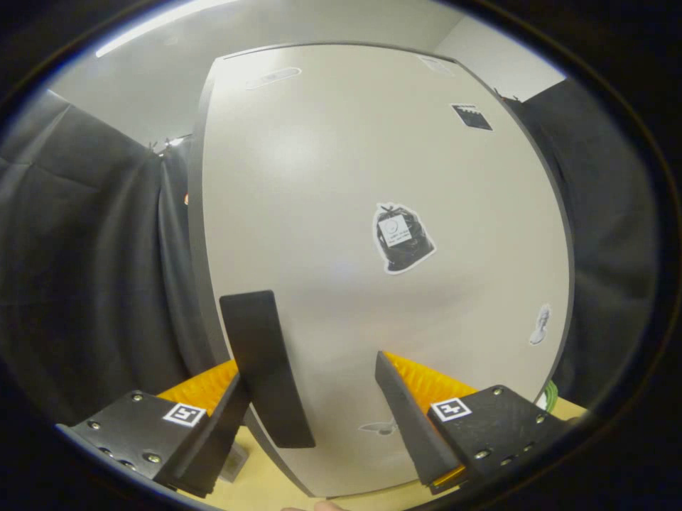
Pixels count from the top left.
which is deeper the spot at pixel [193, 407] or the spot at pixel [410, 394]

The spot at pixel [410, 394]

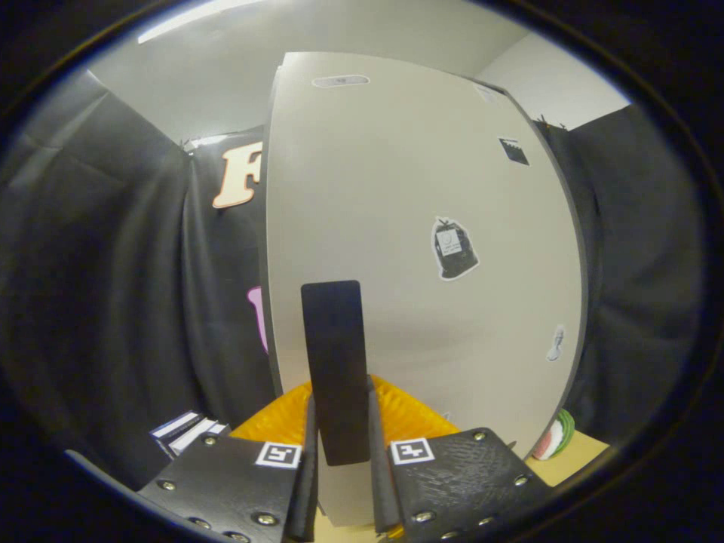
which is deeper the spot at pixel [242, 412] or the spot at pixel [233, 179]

The spot at pixel [233, 179]

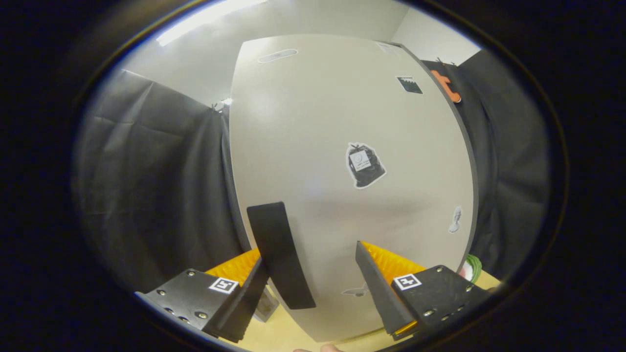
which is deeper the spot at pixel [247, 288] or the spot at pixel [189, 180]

The spot at pixel [189, 180]

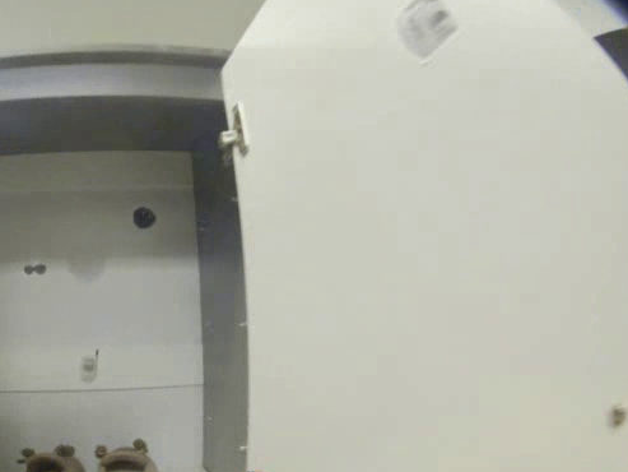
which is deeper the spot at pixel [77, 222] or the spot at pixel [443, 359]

The spot at pixel [77, 222]

